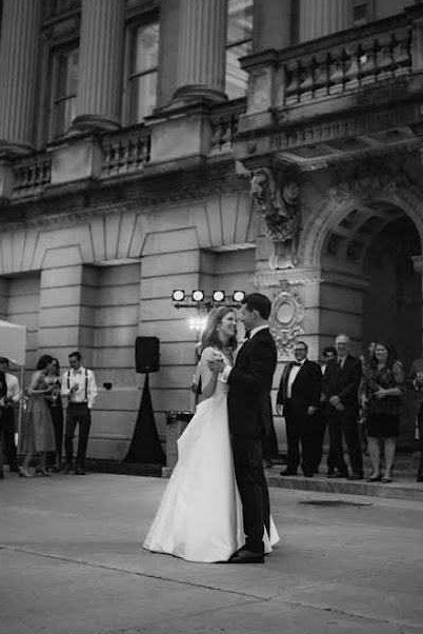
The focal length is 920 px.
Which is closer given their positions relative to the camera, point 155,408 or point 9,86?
point 155,408

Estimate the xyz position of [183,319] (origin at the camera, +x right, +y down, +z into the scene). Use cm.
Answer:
(-57, 5, 1905)

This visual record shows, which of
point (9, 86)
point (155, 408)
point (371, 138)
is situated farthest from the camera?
point (9, 86)

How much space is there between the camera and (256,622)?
5034 mm

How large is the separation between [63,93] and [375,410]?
17760 mm

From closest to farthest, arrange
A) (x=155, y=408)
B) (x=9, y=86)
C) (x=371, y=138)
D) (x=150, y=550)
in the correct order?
(x=150, y=550)
(x=371, y=138)
(x=155, y=408)
(x=9, y=86)

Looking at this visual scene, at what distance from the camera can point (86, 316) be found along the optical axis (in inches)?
841

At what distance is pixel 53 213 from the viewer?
21.9 meters

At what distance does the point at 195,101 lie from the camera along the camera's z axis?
1898 centimetres

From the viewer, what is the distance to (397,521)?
10054 mm

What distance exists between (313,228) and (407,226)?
8.11 feet

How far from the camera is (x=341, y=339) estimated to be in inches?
563

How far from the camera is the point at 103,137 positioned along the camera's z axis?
21.2m

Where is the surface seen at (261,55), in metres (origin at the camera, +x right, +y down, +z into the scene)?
(0.92, -4.81, 16.72)

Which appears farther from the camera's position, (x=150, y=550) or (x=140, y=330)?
(x=140, y=330)

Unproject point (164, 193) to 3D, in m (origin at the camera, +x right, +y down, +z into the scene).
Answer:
(-0.99, -2.62, 19.49)

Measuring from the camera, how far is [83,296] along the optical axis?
69.9ft

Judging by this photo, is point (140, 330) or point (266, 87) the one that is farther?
point (140, 330)

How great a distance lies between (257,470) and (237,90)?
1845cm

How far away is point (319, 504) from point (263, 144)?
7.16 meters

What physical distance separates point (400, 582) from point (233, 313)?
2.46 metres

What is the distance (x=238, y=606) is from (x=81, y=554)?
2.24 meters

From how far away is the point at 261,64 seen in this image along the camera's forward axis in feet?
54.9
